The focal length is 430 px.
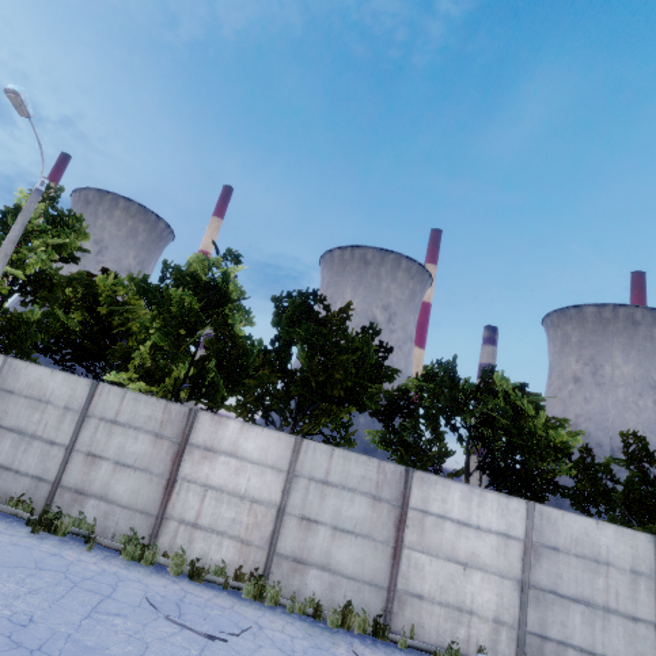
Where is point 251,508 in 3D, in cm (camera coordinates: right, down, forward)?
(-206, 467, 1165)

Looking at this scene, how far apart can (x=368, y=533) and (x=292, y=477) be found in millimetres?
2318

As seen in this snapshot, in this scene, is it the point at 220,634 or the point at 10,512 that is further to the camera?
the point at 10,512

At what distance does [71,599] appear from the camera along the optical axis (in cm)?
767

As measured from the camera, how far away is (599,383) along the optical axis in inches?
3349

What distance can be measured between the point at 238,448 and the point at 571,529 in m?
8.62

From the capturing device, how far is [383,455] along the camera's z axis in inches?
2860

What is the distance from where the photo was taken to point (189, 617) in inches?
334

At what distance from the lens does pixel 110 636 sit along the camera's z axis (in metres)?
6.95

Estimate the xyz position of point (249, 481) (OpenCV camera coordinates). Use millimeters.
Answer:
(-2170, 4050, 11820)

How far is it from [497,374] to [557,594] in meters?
7.90

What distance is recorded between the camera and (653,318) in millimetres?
85418

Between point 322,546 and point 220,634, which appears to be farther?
point 322,546

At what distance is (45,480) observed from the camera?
1154 cm

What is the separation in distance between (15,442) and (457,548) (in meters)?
12.1

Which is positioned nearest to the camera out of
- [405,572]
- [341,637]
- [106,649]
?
[106,649]

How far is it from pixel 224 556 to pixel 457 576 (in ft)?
18.8

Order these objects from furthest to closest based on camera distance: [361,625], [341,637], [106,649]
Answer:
[361,625] > [341,637] > [106,649]

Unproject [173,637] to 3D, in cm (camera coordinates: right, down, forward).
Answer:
(-265, 517, 757)

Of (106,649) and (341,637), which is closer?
(106,649)

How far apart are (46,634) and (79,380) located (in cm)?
719

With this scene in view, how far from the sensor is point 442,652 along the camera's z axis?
423 inches

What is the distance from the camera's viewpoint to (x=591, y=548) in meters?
11.8
